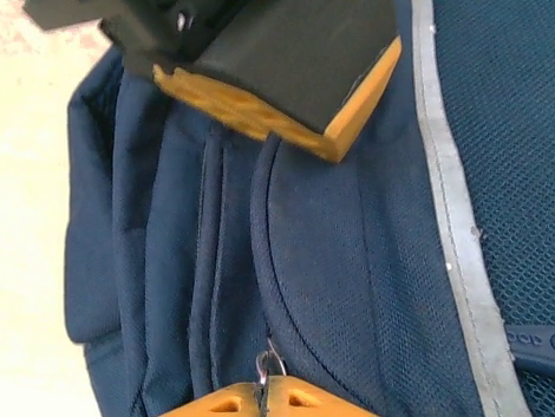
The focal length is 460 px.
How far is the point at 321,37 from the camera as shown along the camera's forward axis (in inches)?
3.82

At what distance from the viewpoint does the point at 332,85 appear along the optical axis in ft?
0.336

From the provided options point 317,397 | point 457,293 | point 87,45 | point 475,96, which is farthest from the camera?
point 87,45

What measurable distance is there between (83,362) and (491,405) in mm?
163

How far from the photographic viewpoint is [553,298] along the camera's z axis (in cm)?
11.8

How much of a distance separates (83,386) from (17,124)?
0.176 metres

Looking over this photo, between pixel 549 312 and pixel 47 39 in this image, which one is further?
pixel 47 39

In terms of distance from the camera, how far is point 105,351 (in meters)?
0.185

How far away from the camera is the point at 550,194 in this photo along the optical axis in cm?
13.7

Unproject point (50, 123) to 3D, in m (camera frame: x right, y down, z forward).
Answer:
(-0.138, -0.051, 0.278)

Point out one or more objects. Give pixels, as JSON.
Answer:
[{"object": "small metal ring", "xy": [266, 367]}]

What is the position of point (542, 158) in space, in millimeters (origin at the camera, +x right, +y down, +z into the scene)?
(81, -15, 143)

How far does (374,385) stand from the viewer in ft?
0.324

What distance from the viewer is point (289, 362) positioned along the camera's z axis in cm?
10.1

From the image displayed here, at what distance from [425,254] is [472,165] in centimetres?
3.8

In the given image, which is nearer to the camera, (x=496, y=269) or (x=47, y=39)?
(x=496, y=269)

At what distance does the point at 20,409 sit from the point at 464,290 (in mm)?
179

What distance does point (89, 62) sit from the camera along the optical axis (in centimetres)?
30.9
